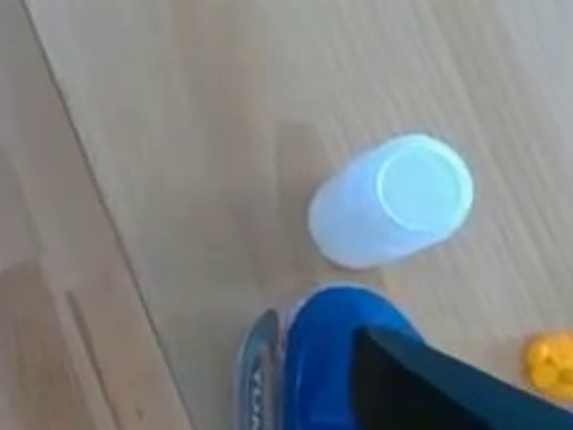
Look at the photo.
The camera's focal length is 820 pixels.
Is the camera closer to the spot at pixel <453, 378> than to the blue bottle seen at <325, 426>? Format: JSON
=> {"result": true}
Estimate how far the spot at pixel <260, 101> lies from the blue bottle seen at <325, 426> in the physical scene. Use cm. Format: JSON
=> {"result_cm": 13.8}
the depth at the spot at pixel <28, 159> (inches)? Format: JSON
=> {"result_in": 16.6}
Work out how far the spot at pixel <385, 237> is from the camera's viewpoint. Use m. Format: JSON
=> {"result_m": 0.252}
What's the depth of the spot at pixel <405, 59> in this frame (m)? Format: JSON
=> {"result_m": 0.317}
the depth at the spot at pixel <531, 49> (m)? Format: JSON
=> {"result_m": 0.330}
